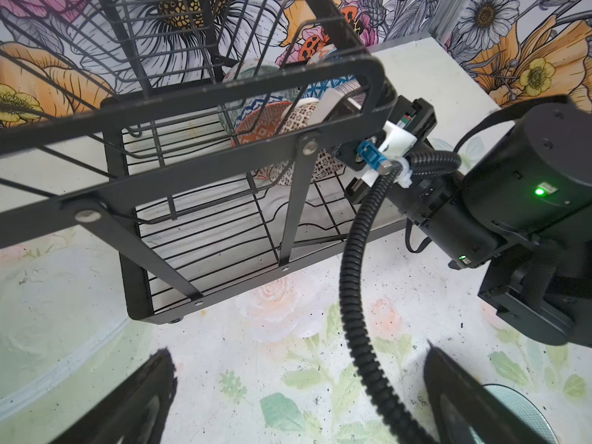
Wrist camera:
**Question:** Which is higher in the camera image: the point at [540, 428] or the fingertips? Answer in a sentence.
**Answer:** In the camera image, the fingertips appear higher than the point at [540, 428].

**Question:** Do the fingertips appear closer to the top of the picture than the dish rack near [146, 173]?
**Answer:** No.

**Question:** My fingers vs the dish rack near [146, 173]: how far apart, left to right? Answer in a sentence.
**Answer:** Lining my fingers up with the dish rack takes a sideways move of 60 mm left.

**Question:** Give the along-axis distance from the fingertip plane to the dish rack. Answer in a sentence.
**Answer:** To be level with the dish rack, the gripper must still advance 38 mm.

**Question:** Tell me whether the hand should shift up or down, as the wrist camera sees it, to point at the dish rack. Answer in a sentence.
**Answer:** In the wrist camera frame, the gripper points at the dish rack by going up.

